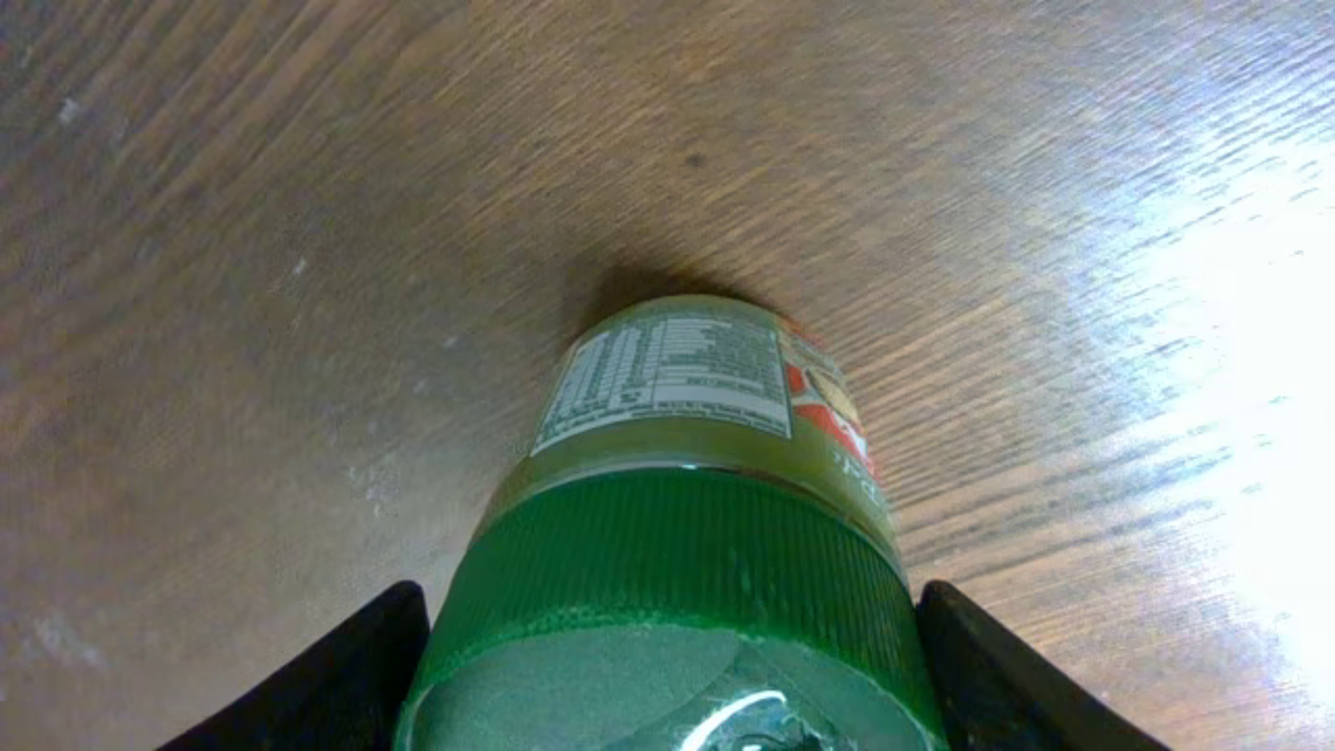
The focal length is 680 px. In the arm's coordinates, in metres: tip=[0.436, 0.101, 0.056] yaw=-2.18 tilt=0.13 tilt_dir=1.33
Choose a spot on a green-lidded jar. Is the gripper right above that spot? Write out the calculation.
Green-lidded jar: at (678, 608)
Spot straight below the gripper: (696, 403)
Error right in the image ≈ 0.004 m
Error up in the image ≈ 0.025 m (measured in the arm's xy plane; from this camera angle, the point appears below the landing spot)
Image right, in the arm's axes = (cos(yaw), sin(yaw)) = (cos(-2.18), sin(-2.18)) = (-0.572, -0.820)
Image up, in the arm's axes = (-sin(yaw), cos(yaw)) = (0.820, -0.572)
Move = error right × image right + error up × image up = 0.004 × (-0.572, -0.820) + 0.025 × (0.820, -0.572) = (0.018, -0.018) m
Target = tip + move = (0.436, 0.101) + (0.018, -0.018) = (0.454, 0.083) m
Length of the move = √(0.018² + (-0.018)²) = 0.025 m
Lined up (within 0.02 m)? 0.025 ≥ 0.02, so no
